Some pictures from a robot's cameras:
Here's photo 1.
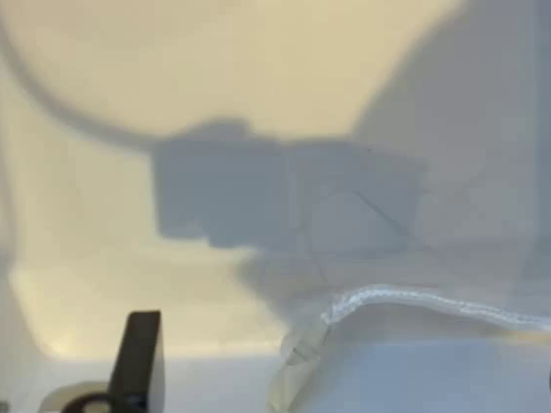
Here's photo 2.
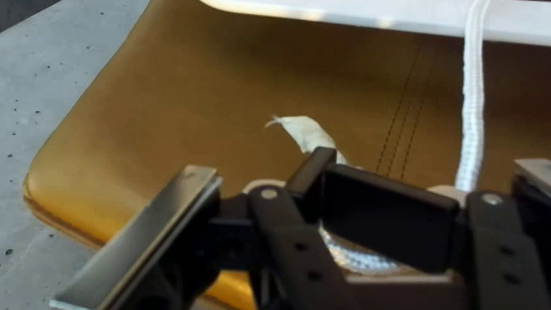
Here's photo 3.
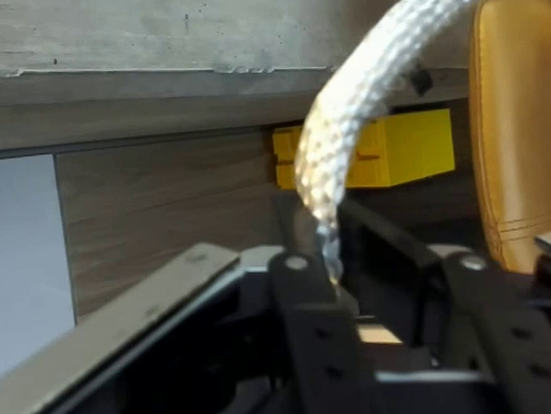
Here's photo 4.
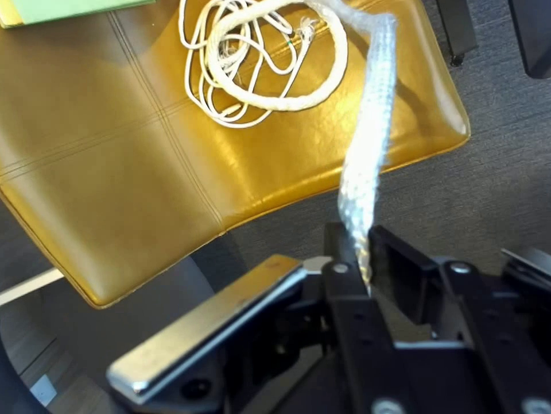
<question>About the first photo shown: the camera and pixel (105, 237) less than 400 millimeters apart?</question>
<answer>yes</answer>
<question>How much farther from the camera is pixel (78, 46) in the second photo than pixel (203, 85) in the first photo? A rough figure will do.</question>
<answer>353 millimeters</answer>
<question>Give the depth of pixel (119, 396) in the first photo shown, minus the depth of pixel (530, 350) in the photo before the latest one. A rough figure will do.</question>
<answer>21 millimeters</answer>
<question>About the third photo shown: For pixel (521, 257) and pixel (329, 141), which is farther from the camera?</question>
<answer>pixel (521, 257)</answer>
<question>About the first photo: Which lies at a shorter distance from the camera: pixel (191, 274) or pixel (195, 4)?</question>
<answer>pixel (195, 4)</answer>
